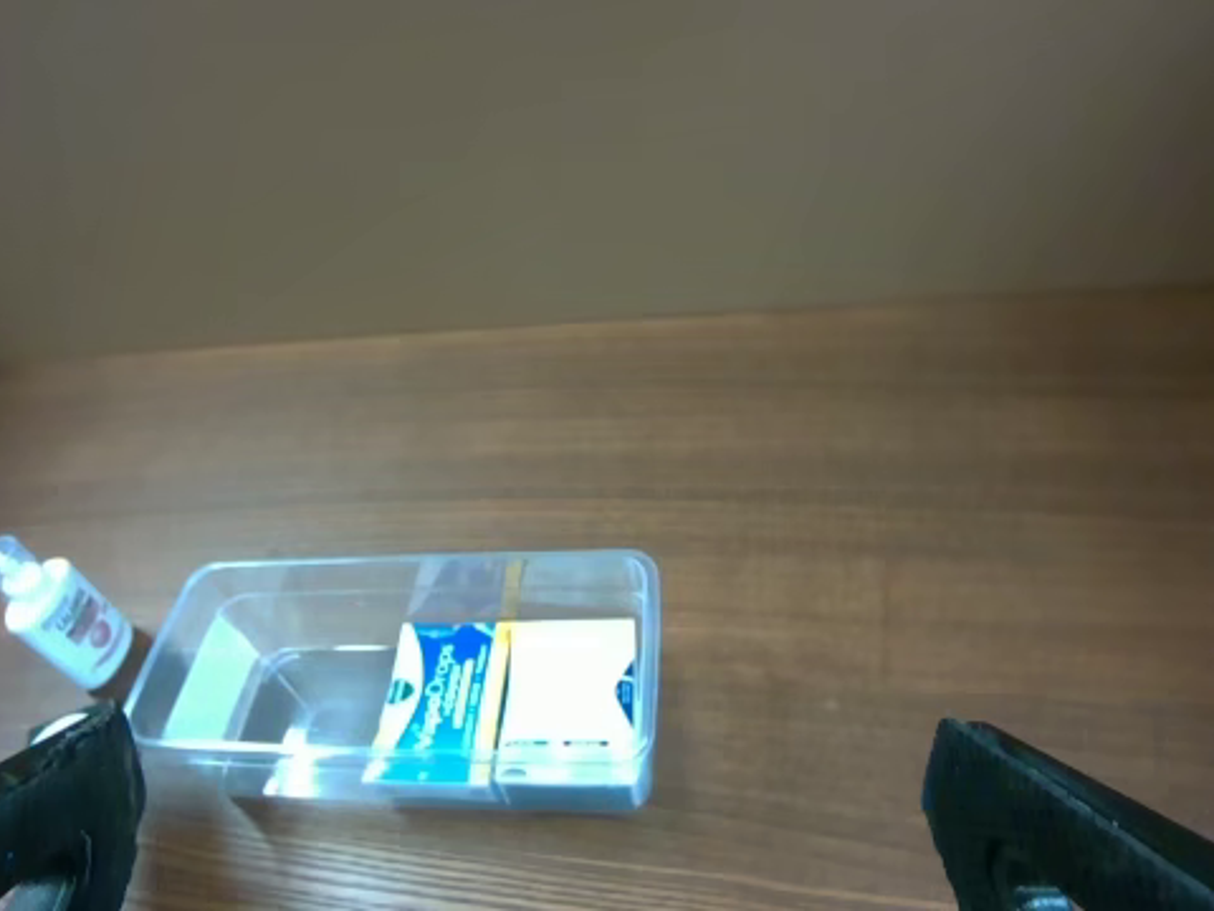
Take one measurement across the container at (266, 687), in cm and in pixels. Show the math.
Actual span: about 31.8 cm
Edges: (137, 680), (656, 680)
Span in pixels = 656 - 137 = 519 px
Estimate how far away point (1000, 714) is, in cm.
47.9
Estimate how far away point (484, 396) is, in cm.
78.0
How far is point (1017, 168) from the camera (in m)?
0.64
